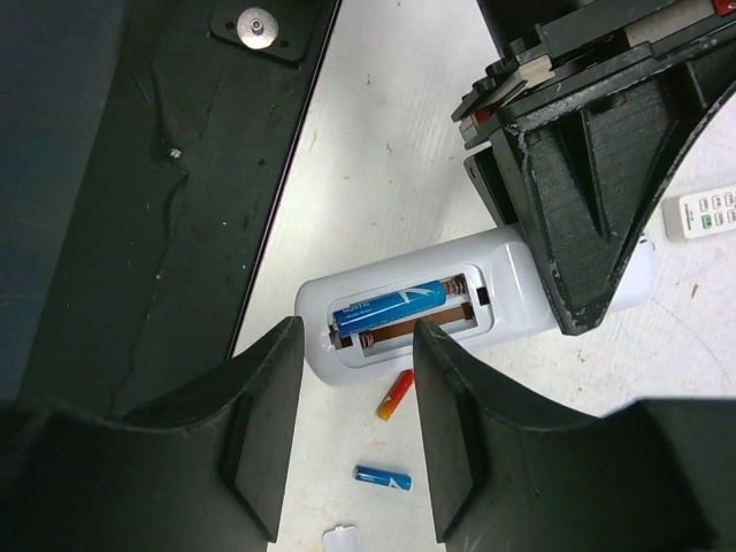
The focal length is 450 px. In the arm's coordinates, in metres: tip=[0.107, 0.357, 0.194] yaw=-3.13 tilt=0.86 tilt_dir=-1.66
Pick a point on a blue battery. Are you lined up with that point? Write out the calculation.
Blue battery: at (361, 316)
Going straight down, the gripper lands at: (351, 323)
Gap right in the image ≈ 0.004 m
Gap up in the image ≈ 0.003 m
Image right, in the arm's axes = (cos(yaw), sin(yaw)) = (cos(-3.13), sin(-3.13)) = (-1.000, -0.012)
Image up, in the arm's axes = (-sin(yaw), cos(yaw)) = (0.012, -1.000)
Move = gap right × image right + gap up × image up = 0.004 × (-1.000, -0.012) + 0.003 × (0.012, -1.000) = (-0.004, -0.003) m
Goal = tip + move = (0.107, 0.357) + (-0.004, -0.003) = (0.103, 0.354) m
Distance to move = √((-0.004)² + (-0.003)²) = 0.005 m
Lined up (within 0.02 m)? 0.005 < 0.02, so yes
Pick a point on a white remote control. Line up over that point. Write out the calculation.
White remote control: at (702, 213)
Going straight down, the gripper lands at: (351, 323)
Gap right in the image ≈ 0.288 m
Gap up in the image ≈ 0.065 m
Image right, in the arm's axes = (cos(yaw), sin(yaw)) = (cos(-3.13), sin(-3.13)) = (-1.000, -0.012)
Image up, in the arm's axes = (-sin(yaw), cos(yaw)) = (0.012, -1.000)
Move = gap right × image right + gap up × image up = 0.288 × (-1.000, -0.012) + 0.065 × (0.012, -1.000) = (-0.287, -0.068) m
Goal = tip + move = (0.107, 0.357) + (-0.287, -0.068) = (-0.180, 0.289) m
Distance to move = √((-0.287)² + (-0.068)²) = 0.295 m
Lined up already (within 0.02 m)? 0.295 ≥ 0.02, so no
